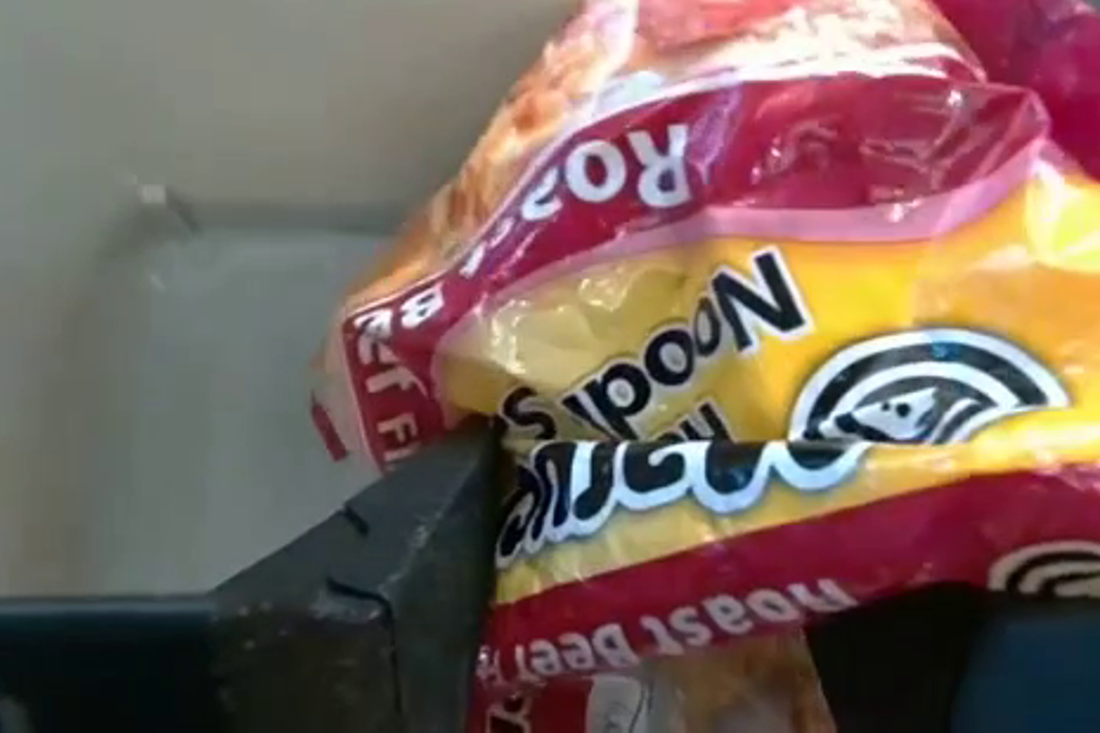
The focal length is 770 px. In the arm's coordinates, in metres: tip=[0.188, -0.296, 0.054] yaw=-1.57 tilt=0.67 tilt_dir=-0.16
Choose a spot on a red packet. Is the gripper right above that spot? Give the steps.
Red packet: pixel (791, 403)
Going straight down, the gripper lands at: (642, 437)
Gap right in the image ≈ 0.005 m
Gap up in the image ≈ -0.002 m
Image right, in the arm's axes = (cos(yaw), sin(yaw)) = (cos(-1.57), sin(-1.57)) = (0.001, -1.000)
Image up, in the arm's axes = (-sin(yaw), cos(yaw)) = (1.000, 0.001)
Move = gap right * image right + gap up * image up = 0.005 * (0.001, -1.000) + (-0.002) * (1.000, 0.001) = (-0.002, -0.005) m
New position = tip + move = (0.188, -0.296) + (-0.002, -0.005) = (0.186, -0.301) m
Length of the move = sqrt((-0.002)^2 + (-0.005)^2) = 0.005 m
Lined up (within 0.02 m)? 0.005 < 0.02, so yes
